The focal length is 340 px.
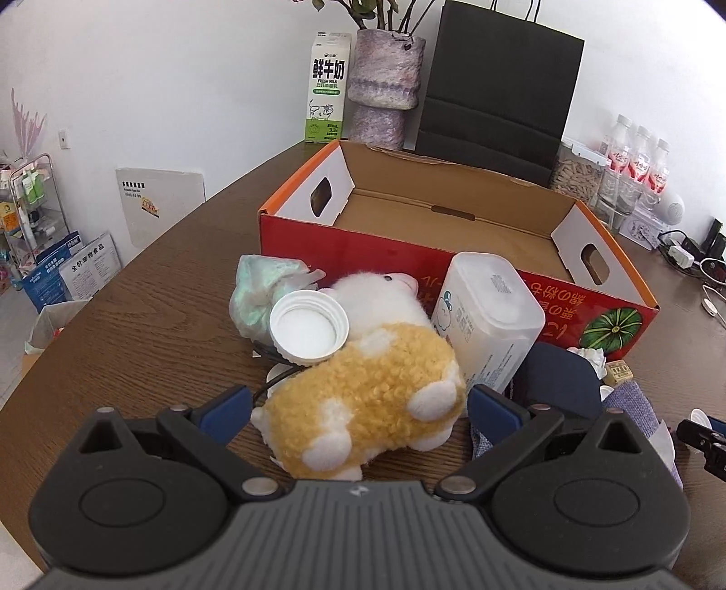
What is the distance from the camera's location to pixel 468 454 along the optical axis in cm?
18.3

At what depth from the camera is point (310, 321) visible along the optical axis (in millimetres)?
173

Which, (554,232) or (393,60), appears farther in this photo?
(393,60)

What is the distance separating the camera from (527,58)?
1.354 feet

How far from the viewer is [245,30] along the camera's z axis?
56.5cm

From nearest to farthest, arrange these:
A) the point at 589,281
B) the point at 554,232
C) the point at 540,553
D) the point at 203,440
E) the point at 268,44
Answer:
the point at 540,553 < the point at 203,440 < the point at 589,281 < the point at 554,232 < the point at 268,44

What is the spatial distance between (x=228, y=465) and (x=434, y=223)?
37.8 centimetres

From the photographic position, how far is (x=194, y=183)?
0.873 meters

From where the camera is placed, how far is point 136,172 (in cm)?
89.0

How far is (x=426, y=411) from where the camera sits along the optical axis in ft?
0.457

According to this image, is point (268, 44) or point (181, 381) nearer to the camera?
point (181, 381)

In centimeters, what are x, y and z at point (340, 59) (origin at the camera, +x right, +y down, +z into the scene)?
(-3.7, -45.5, 51.4)

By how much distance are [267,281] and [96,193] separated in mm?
1348

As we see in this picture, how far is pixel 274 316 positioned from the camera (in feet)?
0.549

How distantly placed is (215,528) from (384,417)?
10.5 centimetres

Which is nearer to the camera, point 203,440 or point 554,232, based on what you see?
point 203,440

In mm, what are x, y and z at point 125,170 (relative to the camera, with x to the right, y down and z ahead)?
(-808, -457, 893)

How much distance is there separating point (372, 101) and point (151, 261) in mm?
455

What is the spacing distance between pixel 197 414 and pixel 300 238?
152 millimetres

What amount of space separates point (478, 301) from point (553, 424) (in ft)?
0.295

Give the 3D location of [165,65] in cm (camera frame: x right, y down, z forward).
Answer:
(-53.6, -65.4, 64.3)

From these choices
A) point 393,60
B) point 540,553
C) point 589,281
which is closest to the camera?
point 540,553

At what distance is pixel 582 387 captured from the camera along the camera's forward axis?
18.8 cm
